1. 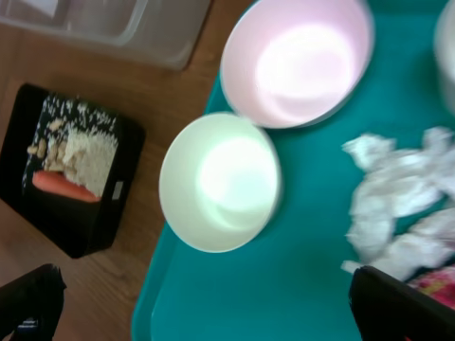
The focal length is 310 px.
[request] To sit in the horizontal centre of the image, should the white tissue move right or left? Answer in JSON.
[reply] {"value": "left"}
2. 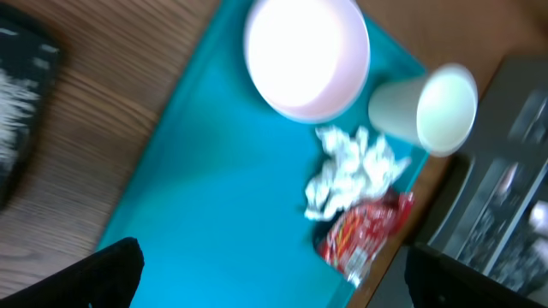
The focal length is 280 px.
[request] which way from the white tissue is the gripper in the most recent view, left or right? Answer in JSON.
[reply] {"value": "left"}
